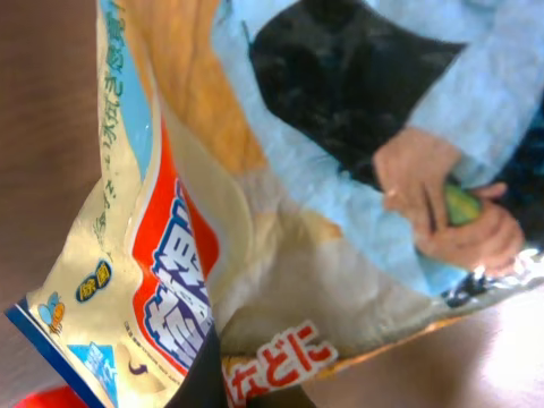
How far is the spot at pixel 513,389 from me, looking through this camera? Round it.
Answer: I'd say 0.27 m.
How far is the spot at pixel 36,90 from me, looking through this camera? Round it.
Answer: I'd say 0.20 m.
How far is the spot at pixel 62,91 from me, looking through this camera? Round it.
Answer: I'd say 0.20 m.
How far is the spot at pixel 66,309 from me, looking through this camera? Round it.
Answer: I'd say 0.20 m.
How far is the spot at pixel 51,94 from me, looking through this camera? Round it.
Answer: I'd say 0.20 m.
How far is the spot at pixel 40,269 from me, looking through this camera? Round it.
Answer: I'd say 0.21 m.
